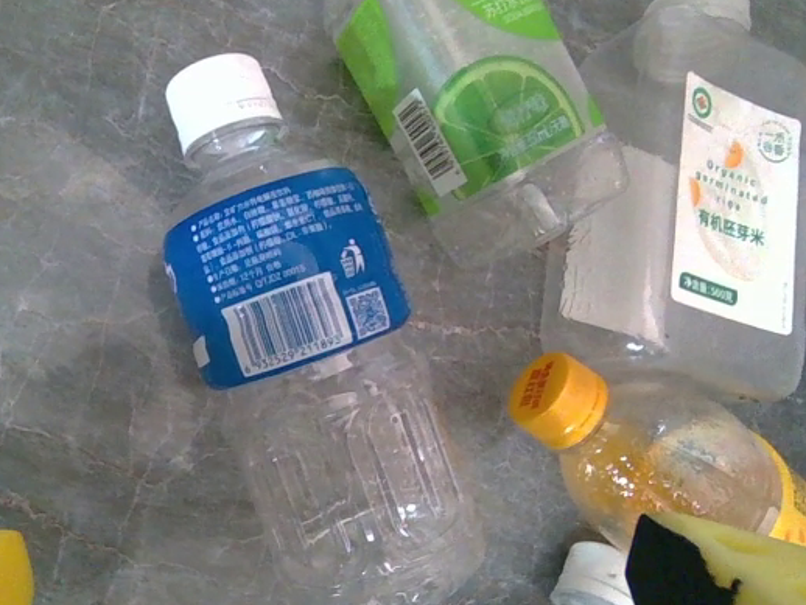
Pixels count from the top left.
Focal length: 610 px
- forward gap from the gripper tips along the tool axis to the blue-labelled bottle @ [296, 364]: 64 mm
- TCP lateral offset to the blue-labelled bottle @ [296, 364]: left 8 mm
